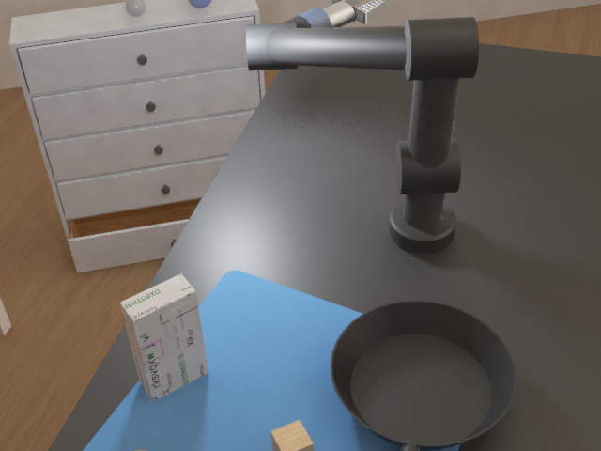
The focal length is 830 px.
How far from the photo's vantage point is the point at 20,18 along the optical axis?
7.553 feet

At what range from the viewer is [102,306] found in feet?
8.30

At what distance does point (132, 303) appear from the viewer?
1.03 meters

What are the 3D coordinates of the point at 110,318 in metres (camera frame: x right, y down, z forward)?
(-0.572, 0.278, 2.495)

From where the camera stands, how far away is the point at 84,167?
2.48 m

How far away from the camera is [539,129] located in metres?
1.55

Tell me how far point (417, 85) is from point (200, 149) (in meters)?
1.47

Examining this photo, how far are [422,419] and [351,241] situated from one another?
0.35 metres

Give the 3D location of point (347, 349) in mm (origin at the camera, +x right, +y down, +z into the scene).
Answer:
(65, 170, 1138)

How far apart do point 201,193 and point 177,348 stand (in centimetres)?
158.5

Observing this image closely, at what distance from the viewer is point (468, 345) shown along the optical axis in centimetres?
115.8

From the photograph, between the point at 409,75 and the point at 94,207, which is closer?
the point at 409,75

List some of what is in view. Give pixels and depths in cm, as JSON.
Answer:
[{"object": "box", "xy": [165, 336], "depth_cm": 105.7}, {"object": "pan", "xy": [423, 374], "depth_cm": 113.1}]

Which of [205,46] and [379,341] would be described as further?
[205,46]

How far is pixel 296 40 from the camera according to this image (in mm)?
1341

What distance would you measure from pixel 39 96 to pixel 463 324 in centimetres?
157.1

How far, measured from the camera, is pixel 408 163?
4.007 feet

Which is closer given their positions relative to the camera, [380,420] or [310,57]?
[380,420]
